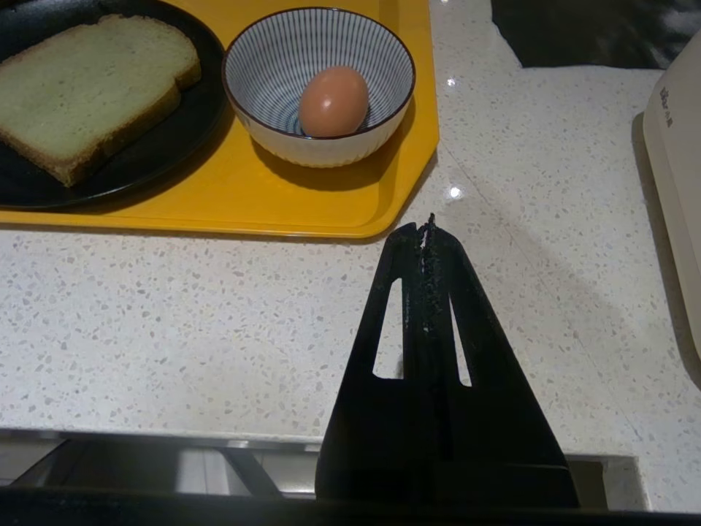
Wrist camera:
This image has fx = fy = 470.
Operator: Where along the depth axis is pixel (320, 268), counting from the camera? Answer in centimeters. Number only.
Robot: 28.8
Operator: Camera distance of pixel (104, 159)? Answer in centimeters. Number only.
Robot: 30.3
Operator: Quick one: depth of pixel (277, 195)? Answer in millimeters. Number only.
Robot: 312
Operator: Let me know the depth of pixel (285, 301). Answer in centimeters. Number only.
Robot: 27.8
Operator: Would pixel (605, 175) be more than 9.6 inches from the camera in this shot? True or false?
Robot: True
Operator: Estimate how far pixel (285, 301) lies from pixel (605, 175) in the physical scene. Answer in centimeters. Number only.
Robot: 24.4
